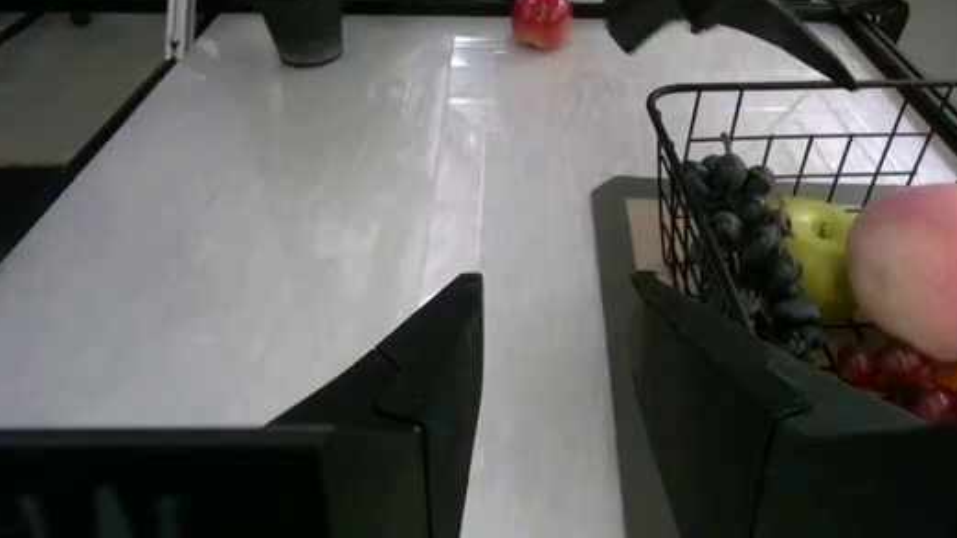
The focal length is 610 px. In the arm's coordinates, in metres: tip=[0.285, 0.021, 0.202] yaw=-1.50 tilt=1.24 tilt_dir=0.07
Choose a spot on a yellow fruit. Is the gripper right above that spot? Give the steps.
Yellow fruit: pixel (821, 245)
Where the gripper would land: below the picture
Offset right in the picture ≈ 0.156 m
Offset up in the picture ≈ 0.164 m
Picture right, in the arm's axes = (cos(yaw), sin(yaw)) = (cos(-1.50), sin(-1.50)) = (0.071, -0.997)
Picture up, in the arm's axes = (-sin(yaw), cos(yaw)) = (0.997, 0.071)
Move = offset right · picture right + offset up · picture up = 0.156 · (0.071, -0.997) + 0.164 · (0.997, 0.071) = (0.175, -0.144) m
Target = tip + move = (0.285, 0.021) + (0.175, -0.144) = (0.460, -0.123) m
Length of the move = √(0.175² + (-0.144)²) = 0.227 m
Lined up (within 0.02 m)? 0.227 ≥ 0.02, so no
